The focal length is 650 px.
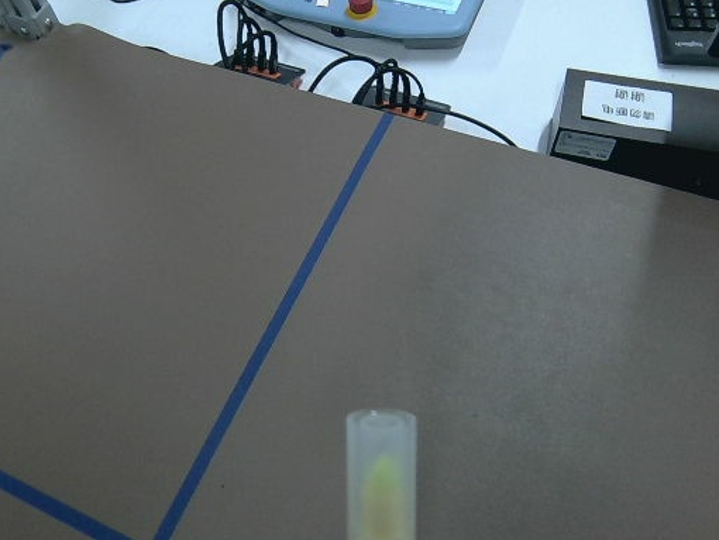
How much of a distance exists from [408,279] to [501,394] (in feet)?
0.355

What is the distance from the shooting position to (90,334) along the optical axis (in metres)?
0.484

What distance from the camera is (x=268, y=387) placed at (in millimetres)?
459

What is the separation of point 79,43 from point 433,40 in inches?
15.14

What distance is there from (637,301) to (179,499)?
348 millimetres

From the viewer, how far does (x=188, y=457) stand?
435 millimetres

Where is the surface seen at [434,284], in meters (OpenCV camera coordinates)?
(0.057, 0.011, 0.495)

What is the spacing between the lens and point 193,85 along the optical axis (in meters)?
0.611

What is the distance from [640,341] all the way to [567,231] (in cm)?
9.9

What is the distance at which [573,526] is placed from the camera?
16.03 inches

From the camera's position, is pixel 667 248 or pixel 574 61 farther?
pixel 574 61

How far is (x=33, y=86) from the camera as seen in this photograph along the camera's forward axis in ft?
2.037

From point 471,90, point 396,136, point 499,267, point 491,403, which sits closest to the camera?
point 491,403

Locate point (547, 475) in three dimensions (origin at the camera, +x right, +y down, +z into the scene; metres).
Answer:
(0.119, 0.131, 0.423)

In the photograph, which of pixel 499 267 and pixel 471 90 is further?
pixel 471 90

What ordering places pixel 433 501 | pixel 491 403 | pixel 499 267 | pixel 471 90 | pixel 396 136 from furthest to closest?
pixel 471 90
pixel 396 136
pixel 499 267
pixel 491 403
pixel 433 501

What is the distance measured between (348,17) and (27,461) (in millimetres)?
575

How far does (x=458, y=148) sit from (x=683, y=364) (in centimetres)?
23.9

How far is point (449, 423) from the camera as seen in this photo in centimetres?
44.1

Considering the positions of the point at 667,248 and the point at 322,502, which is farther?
the point at 667,248

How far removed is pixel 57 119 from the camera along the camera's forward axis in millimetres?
598

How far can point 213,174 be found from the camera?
55.7cm

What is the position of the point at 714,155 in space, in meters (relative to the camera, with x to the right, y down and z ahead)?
(0.317, -0.102, 0.596)
